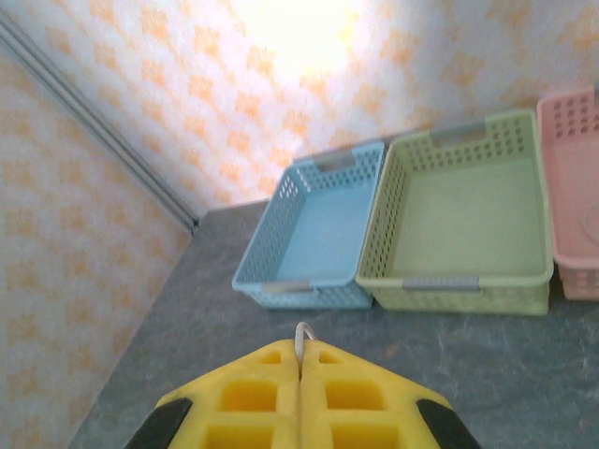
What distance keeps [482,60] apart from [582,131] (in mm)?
179

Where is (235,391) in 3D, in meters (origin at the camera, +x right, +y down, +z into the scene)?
(-0.013, 0.033, 0.070)

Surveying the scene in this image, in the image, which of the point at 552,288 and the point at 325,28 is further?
the point at 325,28

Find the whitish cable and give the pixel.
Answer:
(301, 330)

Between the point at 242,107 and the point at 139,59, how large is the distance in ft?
0.668

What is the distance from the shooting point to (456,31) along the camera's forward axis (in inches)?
19.14

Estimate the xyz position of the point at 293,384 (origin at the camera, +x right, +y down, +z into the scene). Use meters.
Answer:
(-0.002, 0.031, 0.068)

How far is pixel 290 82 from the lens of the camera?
2.010ft

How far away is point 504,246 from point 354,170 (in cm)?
29.9

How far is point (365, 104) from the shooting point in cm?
60.4

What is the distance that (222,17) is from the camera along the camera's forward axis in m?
0.561

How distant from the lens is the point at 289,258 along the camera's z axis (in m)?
0.665

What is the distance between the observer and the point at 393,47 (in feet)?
1.719

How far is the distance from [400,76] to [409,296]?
1.085 feet

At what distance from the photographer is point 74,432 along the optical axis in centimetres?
69.5

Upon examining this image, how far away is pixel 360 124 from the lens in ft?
2.085

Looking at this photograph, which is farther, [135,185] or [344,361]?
[135,185]

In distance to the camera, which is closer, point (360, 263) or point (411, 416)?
point (411, 416)
